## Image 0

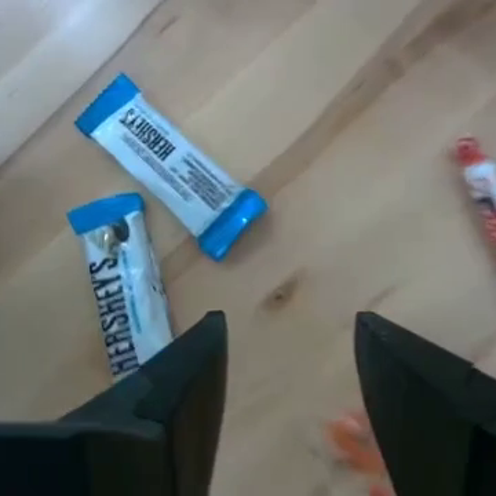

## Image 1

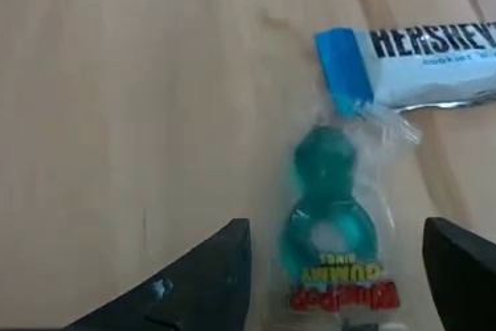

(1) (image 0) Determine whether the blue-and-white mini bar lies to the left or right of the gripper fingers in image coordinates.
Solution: Left.
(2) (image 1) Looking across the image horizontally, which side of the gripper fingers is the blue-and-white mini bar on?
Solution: Right.
